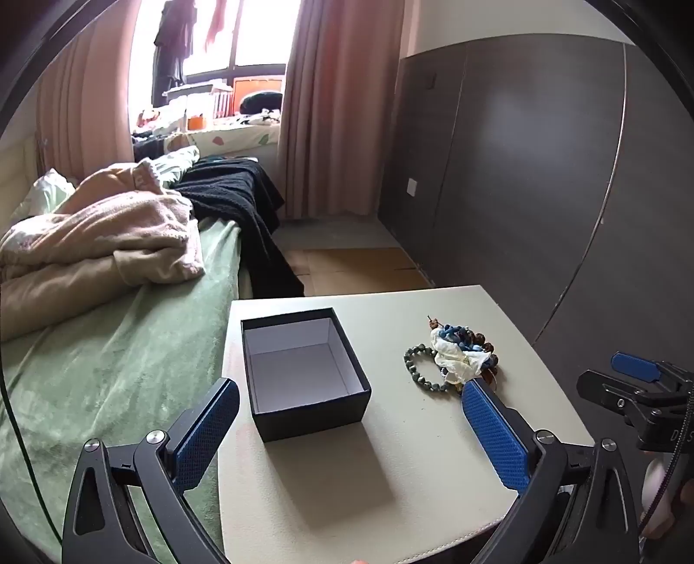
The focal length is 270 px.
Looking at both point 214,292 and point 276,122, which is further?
point 276,122

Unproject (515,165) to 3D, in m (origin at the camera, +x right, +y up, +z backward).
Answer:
(0.533, 0.438, -0.653)

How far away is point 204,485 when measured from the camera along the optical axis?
177 millimetres

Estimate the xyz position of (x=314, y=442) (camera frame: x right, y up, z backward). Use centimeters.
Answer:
(-3.3, -13.5, -22.9)

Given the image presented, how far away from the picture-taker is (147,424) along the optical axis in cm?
20.2

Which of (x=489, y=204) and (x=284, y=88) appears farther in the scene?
(x=284, y=88)

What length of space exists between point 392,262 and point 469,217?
52.9 centimetres

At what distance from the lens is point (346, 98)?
1210 mm

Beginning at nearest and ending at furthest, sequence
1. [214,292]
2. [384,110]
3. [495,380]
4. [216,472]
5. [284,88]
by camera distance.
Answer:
[216,472]
[495,380]
[214,292]
[284,88]
[384,110]

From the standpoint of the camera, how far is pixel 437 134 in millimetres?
1015

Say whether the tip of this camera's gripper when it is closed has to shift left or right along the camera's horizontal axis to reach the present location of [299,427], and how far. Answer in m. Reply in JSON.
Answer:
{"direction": "left", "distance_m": 0.044}

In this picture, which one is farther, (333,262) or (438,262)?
(333,262)

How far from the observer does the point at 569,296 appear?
53.9 cm

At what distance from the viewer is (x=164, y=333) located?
0.997ft

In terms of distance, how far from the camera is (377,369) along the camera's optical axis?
309mm

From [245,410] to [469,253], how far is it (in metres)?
0.963

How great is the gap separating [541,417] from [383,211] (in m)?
1.652

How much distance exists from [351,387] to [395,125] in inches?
64.30

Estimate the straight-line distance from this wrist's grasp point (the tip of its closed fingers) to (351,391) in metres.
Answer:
0.142

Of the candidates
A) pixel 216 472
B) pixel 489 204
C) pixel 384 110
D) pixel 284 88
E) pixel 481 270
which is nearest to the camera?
pixel 216 472

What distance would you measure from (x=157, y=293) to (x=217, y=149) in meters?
1.392

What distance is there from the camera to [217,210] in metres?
0.597

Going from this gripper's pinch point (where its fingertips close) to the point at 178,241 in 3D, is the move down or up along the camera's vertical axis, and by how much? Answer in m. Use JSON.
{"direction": "up", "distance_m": 0.144}

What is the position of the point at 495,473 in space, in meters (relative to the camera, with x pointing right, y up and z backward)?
(0.151, -0.177, -0.203)

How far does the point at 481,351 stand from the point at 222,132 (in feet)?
5.644

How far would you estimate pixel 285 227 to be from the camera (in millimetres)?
1592

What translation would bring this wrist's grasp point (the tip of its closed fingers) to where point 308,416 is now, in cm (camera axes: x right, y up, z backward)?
(-3.4, -6.3, -8.0)
